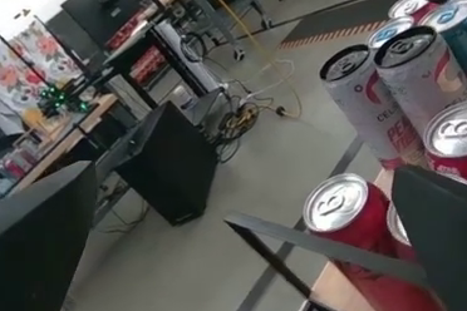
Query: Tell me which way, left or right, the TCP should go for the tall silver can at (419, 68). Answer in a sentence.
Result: The lateral correction needed for the tall silver can at (419, 68) is to the right.
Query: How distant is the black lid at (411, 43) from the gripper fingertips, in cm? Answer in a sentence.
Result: The distance separating the black lid at (411, 43) from the fingertips is 29.0 cm.
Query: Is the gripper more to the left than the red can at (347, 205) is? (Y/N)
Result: Y
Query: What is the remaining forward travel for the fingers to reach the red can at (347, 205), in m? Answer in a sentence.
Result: Counting only the direction the gripper points, the red can at (347, 205) is ahead of the jaw tips by 0.158 m.
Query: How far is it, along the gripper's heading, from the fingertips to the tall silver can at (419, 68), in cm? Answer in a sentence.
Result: For the fingertips to be even with the tall silver can at (419, 68), the arm must advance 22.0 cm.
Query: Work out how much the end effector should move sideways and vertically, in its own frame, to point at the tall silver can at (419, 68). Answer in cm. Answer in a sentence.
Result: The in-plane displacement from the gripper axis to the tall silver can at (419, 68) amounts to 15.7 cm to the right and 2.4 cm down.
